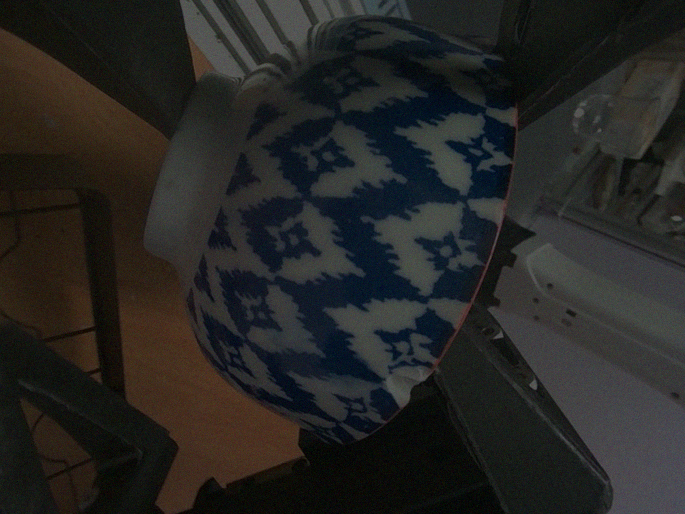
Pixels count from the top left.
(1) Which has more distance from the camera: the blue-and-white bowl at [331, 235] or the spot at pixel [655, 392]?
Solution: the spot at pixel [655, 392]
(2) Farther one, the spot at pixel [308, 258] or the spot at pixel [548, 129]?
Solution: the spot at pixel [548, 129]
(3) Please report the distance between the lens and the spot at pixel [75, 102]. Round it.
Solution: 0.24m
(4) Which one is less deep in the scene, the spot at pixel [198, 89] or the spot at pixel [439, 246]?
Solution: the spot at pixel [439, 246]
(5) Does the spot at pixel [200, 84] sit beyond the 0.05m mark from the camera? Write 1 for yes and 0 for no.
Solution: 1
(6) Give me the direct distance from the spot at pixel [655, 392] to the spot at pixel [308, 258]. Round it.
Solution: 0.68m
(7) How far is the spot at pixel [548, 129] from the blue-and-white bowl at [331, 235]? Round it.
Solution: 0.69m
